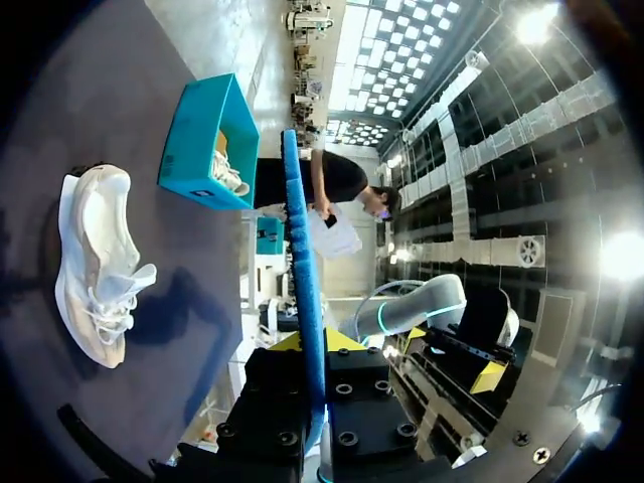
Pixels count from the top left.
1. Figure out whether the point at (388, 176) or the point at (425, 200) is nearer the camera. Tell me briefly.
I'd say the point at (425, 200).
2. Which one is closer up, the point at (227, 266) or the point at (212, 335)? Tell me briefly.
The point at (212, 335), it seems.
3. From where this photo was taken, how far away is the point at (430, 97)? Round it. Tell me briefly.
Roughly 20 feet.
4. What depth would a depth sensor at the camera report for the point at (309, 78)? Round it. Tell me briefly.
Roughly 20 feet.
